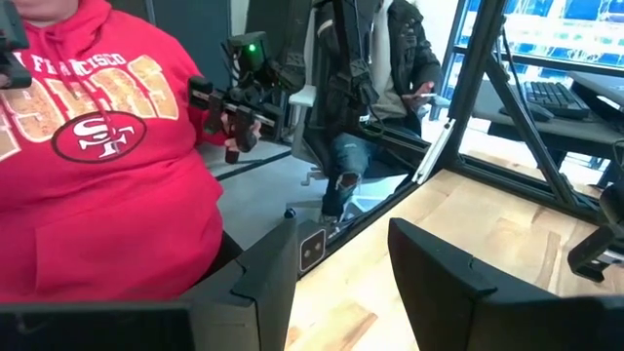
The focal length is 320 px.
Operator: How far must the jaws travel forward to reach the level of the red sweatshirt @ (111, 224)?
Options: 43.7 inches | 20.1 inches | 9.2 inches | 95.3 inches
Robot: 9.2 inches
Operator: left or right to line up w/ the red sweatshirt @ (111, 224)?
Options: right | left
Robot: left
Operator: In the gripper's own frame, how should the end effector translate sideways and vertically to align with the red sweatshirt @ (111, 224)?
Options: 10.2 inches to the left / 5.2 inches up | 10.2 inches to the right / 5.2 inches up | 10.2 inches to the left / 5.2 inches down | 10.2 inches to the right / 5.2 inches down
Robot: 10.2 inches to the left / 5.2 inches down
